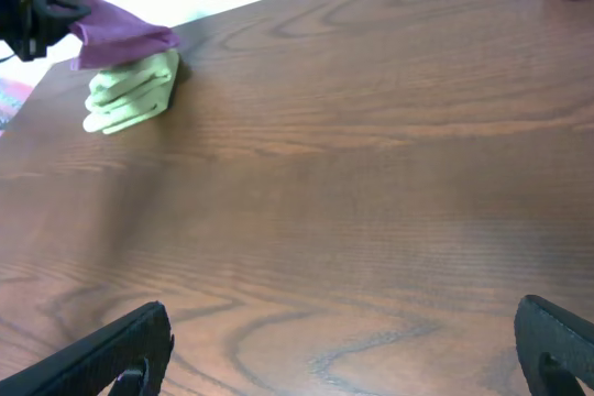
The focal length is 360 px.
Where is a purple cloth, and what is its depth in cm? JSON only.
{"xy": [121, 39], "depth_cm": 52.1}
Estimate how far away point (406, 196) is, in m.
0.35
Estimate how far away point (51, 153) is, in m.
0.68
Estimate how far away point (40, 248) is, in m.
0.55
